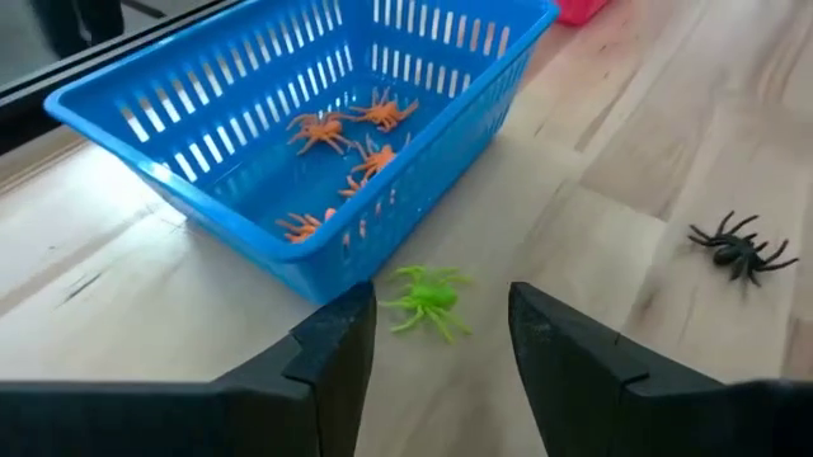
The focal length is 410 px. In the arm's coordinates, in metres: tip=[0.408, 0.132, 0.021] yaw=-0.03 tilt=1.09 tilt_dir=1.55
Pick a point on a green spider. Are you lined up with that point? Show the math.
Green spider: at (427, 301)
Spot straight below the gripper: (442, 355)
Gap right in the picture ≈ -0.005 m
Gap up in the picture ≈ 0.018 m
Picture right, in the arm's axes = (cos(yaw), sin(yaw)) = (cos(-0.03), sin(-0.03)) = (1.000, -0.030)
Picture up, in the arm's axes = (-sin(yaw), cos(yaw)) = (0.030, 1.000)
Move = gap right × picture right + gap up × picture up = -0.005 × (1.000, -0.030) + 0.018 × (0.030, 1.000) = (-0.004, 0.018) m
Goal = tip + move = (0.408, 0.132) + (-0.004, 0.018) = (0.404, 0.150) m
Length of the move = √((-0.004)² + 0.018²) = 0.018 m
Lined up (within 0.02 m)? 0.018 < 0.02, so yes
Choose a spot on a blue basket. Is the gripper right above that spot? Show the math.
Blue basket: at (419, 151)
Spot straight below the gripper: (442, 355)
Gap right in the picture ≈ -0.006 m
Gap up in the picture ≈ 0.030 m
Picture right, in the arm's axes = (cos(yaw), sin(yaw)) = (cos(-0.03), sin(-0.03)) = (1.000, -0.030)
Picture up, in the arm's axes = (-sin(yaw), cos(yaw)) = (0.030, 1.000)
Move = gap right × picture right + gap up × picture up = -0.006 × (1.000, -0.030) + 0.030 × (0.030, 1.000) = (-0.005, 0.030) m
Goal = tip + move = (0.408, 0.132) + (-0.005, 0.030) = (0.403, 0.162) m
Length of the move = √((-0.005)² + 0.030²) = 0.030 m
Lined up (within 0.02 m)? 0.030 ≥ 0.02, so no
